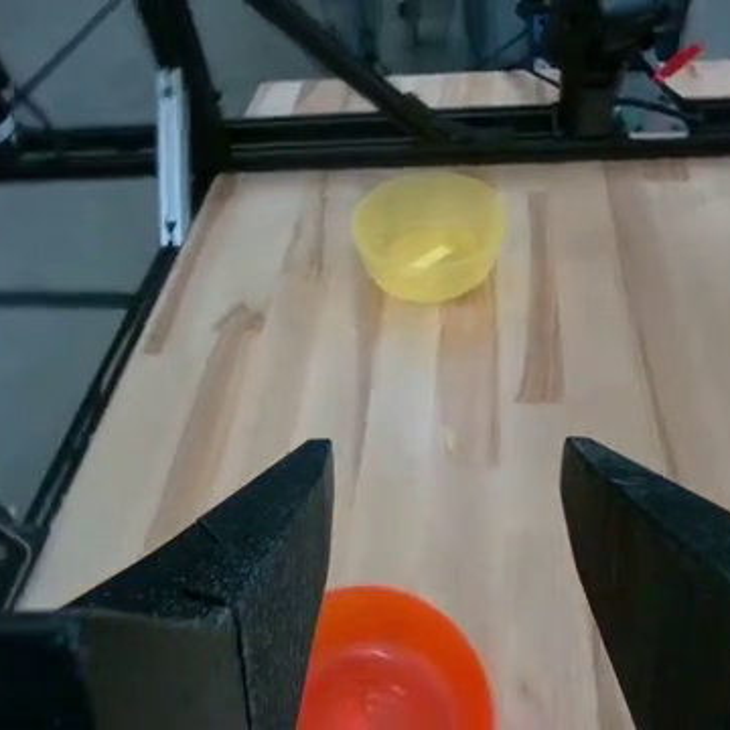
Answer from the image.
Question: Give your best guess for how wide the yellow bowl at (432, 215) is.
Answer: 11.1 cm.

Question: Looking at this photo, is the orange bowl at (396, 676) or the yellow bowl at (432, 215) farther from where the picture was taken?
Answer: The yellow bowl.

